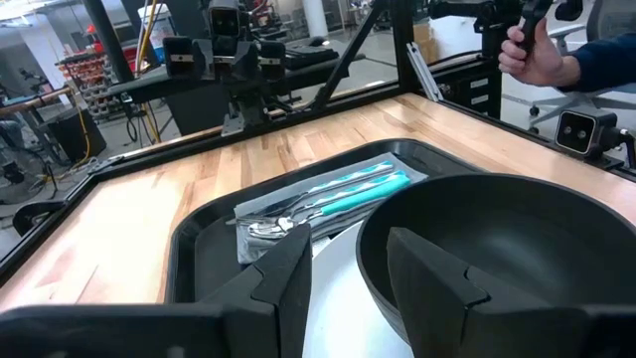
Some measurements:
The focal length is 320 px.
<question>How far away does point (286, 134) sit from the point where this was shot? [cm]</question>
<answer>67.7 cm, roughly.</answer>
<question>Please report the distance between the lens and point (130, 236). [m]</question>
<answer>It's roughly 0.454 m from the lens.</answer>
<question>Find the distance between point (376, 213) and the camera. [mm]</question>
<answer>Point (376, 213) sits about 232 mm away.</answer>
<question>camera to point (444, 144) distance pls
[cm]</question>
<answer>I'd estimate 48.1 cm.</answer>
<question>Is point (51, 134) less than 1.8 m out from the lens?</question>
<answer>no</answer>
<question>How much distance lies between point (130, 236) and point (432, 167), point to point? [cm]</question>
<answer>That's roughly 42.9 cm.</answer>
